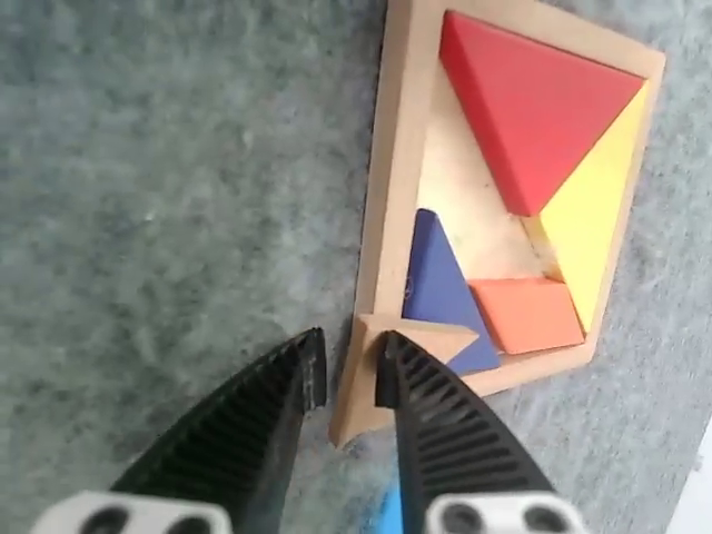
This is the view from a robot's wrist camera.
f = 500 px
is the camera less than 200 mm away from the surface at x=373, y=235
yes
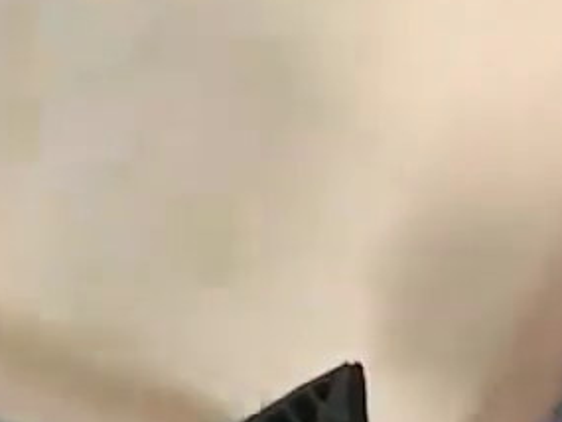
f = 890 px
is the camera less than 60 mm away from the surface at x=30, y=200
no
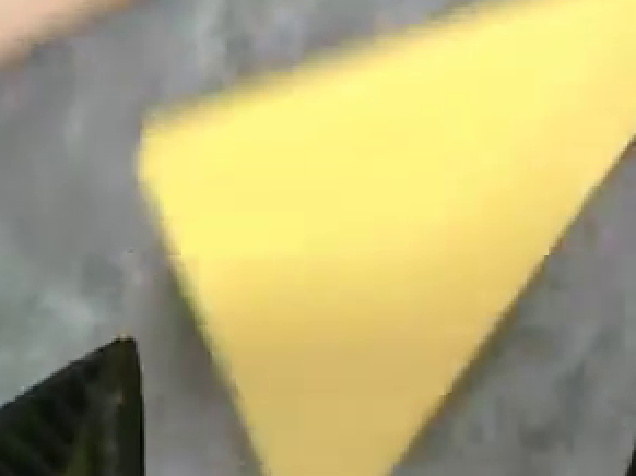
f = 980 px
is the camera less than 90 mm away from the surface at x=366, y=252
no
